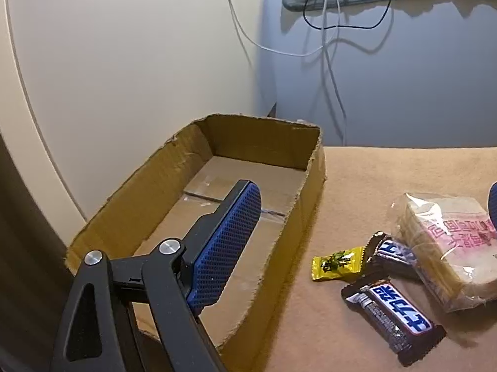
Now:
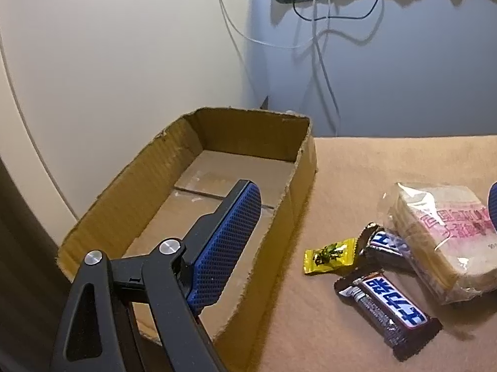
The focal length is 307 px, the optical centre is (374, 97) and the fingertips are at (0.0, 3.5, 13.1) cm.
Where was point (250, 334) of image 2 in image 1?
[257, 338]
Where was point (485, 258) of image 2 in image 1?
[490, 268]
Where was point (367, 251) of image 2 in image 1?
[374, 259]
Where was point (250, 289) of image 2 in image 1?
[260, 295]
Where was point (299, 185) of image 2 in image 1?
[309, 193]
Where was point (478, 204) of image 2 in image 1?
[484, 215]
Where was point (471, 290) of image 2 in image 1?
[475, 298]
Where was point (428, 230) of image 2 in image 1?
[435, 240]
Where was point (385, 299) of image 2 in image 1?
[391, 306]
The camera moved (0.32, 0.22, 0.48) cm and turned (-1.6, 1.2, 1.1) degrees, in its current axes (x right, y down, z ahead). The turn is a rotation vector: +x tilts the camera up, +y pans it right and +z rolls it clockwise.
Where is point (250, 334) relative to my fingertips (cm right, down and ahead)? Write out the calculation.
In image 1: (257, 338)
Lens distortion: too large to triangulate
Depth ≈ 14.6 cm
Right of the camera ≈ -8.2 cm
Down from the camera ≈ 15.8 cm
Offset = (right, down, depth) − fingertips = (-8.2, 15.8, 14.6) − (0.0, 3.5, 13.1) = (-8.2, 12.3, 1.5) cm
Is that point where the fingertips would close? no
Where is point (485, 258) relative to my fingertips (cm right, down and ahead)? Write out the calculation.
In image 1: (490, 268)
Lens distortion: too large to triangulate
Depth ≈ 17.5 cm
Right of the camera ≈ 7.4 cm
Down from the camera ≈ 10.8 cm
Offset = (right, down, depth) − fingertips = (7.4, 10.8, 17.5) − (0.0, 3.5, 13.1) = (7.4, 7.3, 4.4) cm
Is that point where the fingertips would close? no
